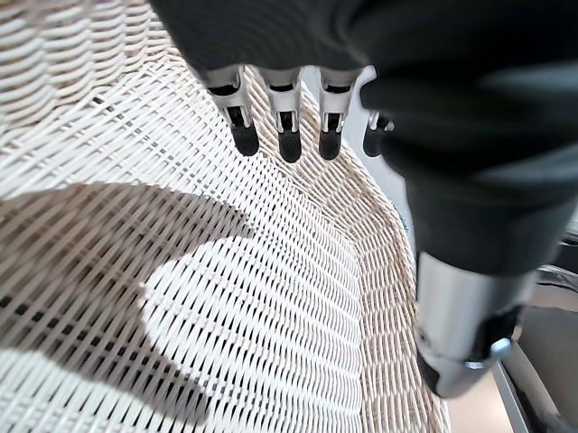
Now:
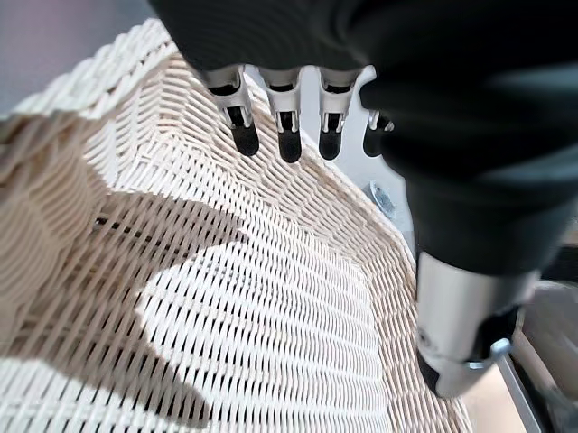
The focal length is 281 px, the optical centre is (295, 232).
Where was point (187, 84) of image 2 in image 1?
hidden
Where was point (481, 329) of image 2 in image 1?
on the gripper
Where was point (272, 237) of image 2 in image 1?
[264, 184]
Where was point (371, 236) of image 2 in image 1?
[365, 209]
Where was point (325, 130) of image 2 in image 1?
on the gripper
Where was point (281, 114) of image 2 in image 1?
on the gripper
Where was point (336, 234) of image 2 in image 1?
[329, 201]
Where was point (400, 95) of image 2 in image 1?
on the gripper
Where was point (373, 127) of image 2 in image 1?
on the gripper
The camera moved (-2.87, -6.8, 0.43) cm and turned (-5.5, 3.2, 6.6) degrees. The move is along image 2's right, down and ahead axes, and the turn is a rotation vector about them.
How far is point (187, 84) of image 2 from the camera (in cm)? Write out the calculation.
In image 1: hidden, so can't triangulate
Depth by eye ~ 18.2 cm
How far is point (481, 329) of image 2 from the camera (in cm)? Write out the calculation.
In image 1: it moves with the camera, so can't triangulate
Depth by eye ~ 6.7 cm
